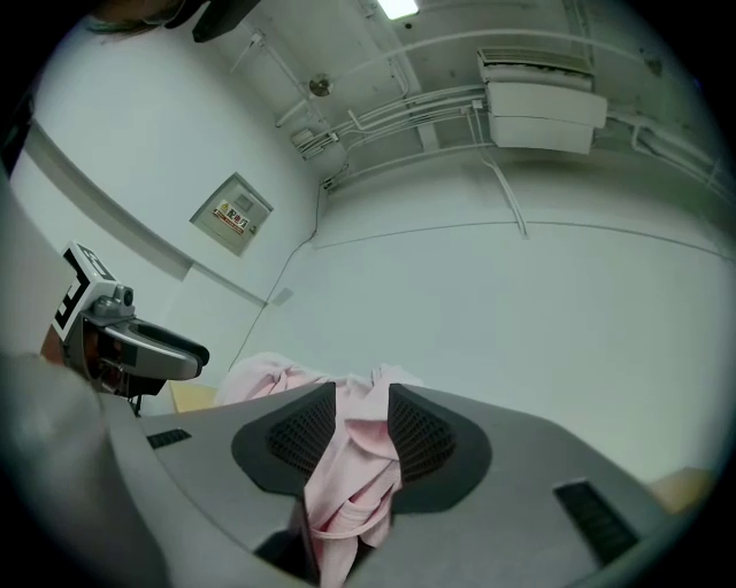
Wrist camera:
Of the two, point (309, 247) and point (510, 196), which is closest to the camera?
point (510, 196)
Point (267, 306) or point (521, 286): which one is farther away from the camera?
point (267, 306)
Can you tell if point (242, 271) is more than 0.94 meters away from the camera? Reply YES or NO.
YES
